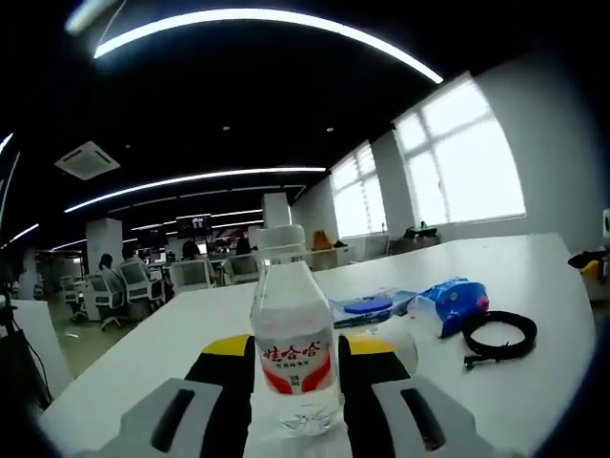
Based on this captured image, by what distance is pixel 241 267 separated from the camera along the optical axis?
274.2cm

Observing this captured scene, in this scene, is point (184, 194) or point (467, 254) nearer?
point (467, 254)

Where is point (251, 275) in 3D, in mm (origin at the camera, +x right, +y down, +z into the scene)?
(-712, 463, 2735)

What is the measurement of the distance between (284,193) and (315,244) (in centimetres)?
231.6

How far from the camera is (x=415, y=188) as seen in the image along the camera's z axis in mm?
2525

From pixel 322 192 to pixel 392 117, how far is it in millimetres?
2791

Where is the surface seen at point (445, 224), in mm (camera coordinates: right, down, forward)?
(1814, -219, 2082)

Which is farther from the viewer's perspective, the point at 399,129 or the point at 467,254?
the point at 399,129

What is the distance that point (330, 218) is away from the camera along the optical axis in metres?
4.920

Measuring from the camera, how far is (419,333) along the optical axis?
0.258 m

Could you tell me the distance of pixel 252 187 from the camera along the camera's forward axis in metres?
4.609

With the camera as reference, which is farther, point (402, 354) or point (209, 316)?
point (209, 316)

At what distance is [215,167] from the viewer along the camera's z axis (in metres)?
3.574

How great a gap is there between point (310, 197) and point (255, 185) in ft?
4.849

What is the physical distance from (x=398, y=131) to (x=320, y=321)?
3.414 meters

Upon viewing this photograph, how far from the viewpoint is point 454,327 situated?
220 millimetres

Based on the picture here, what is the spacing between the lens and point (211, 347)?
0.082 metres
